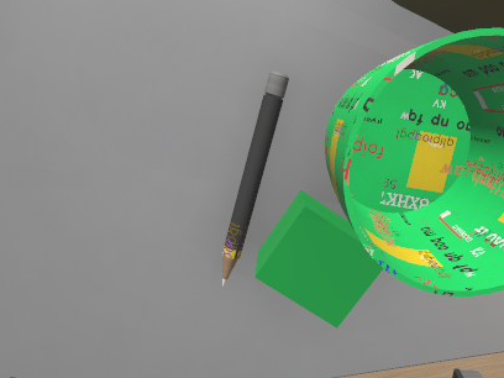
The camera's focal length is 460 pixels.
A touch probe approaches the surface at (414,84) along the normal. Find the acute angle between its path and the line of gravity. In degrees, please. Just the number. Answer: 0
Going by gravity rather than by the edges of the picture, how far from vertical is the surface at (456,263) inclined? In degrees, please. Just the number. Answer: 1
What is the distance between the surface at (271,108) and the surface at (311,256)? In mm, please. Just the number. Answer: 63
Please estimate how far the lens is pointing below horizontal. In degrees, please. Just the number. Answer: 79
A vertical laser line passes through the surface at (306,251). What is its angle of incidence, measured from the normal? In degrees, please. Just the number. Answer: 0
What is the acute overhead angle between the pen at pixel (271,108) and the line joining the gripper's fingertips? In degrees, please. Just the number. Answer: 73
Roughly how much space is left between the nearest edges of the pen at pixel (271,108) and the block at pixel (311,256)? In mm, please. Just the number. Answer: 7
